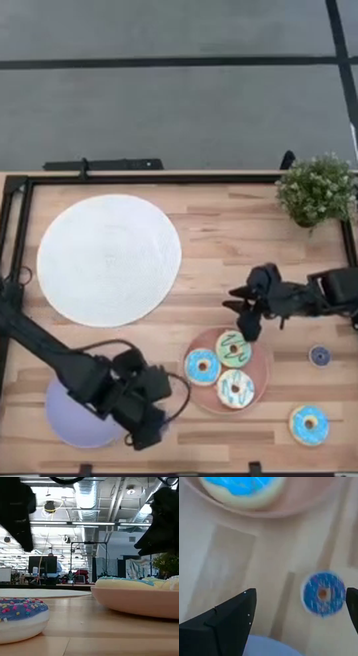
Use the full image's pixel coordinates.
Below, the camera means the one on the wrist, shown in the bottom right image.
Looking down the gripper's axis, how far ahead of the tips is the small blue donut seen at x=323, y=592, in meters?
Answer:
Estimated 0.055 m.
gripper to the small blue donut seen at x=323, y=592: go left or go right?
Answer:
Hmm, right.
